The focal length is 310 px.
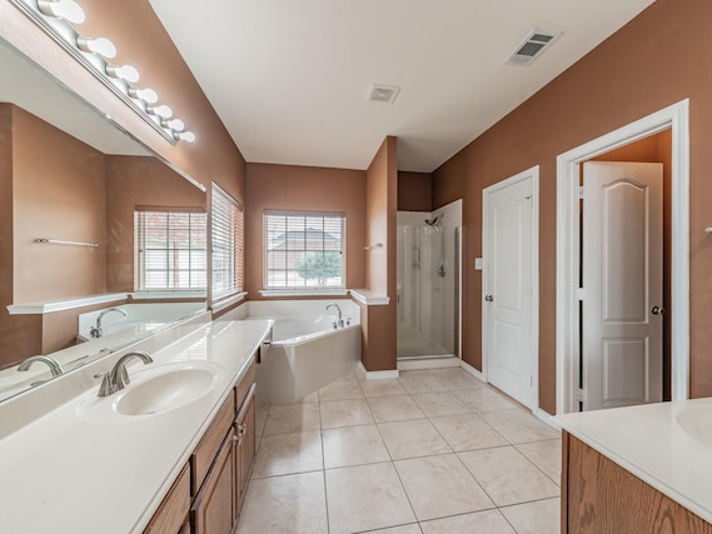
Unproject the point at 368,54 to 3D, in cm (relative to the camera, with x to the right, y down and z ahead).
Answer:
(8, -138, 198)

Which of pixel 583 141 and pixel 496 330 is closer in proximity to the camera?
pixel 583 141

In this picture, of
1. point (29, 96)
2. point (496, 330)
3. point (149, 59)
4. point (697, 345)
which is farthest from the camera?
point (496, 330)

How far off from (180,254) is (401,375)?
250 cm

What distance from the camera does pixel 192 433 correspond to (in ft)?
2.92

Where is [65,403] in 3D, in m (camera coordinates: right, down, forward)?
(-0.99, 0.46, 1.06)

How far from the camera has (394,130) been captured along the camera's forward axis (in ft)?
10.2

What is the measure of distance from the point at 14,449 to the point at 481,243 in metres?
3.31

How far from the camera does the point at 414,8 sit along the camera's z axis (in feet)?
5.32

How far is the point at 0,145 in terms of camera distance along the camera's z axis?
0.86m

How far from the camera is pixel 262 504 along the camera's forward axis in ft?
5.22

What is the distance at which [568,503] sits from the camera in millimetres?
908

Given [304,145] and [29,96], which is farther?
[304,145]

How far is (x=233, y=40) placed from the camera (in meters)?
1.89

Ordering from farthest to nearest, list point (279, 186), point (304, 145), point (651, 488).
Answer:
point (279, 186) > point (304, 145) > point (651, 488)

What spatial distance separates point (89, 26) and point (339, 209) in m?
3.17

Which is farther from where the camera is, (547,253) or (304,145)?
(304,145)

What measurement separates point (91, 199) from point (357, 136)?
2.55 meters

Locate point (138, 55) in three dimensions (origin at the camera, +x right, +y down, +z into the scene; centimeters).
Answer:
(-111, -108, 159)

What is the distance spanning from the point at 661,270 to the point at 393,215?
2.18m

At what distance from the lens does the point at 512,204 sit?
8.87 ft

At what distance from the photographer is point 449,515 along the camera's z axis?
4.95 ft

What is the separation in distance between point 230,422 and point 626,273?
263 cm
